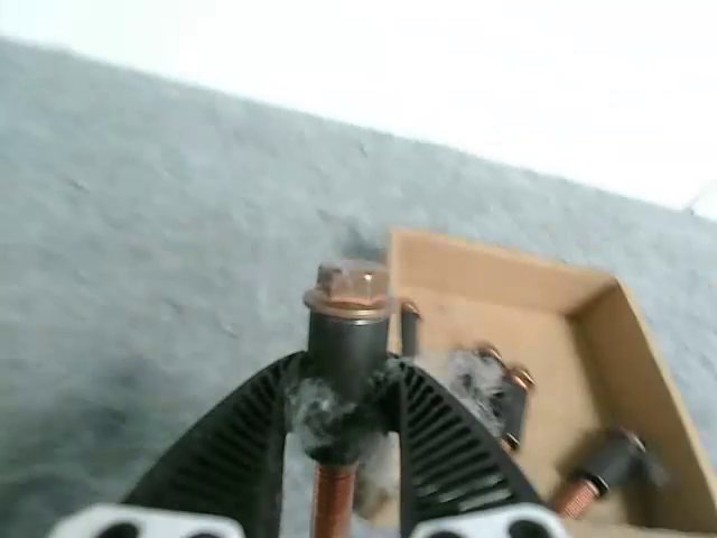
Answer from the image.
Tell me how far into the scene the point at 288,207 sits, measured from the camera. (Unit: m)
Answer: The point at 288,207 sits about 0.357 metres away.
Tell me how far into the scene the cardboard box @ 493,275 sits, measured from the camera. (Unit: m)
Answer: The cardboard box @ 493,275 sits about 0.324 metres away.
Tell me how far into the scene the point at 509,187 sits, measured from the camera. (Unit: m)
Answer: The point at 509,187 sits about 0.487 metres away.
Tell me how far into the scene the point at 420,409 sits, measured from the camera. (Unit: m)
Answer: The point at 420,409 sits about 0.104 metres away.
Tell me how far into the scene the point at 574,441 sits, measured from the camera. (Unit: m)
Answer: The point at 574,441 sits about 0.278 metres away.
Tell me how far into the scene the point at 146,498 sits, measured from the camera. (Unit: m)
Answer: The point at 146,498 sits about 0.077 metres away.
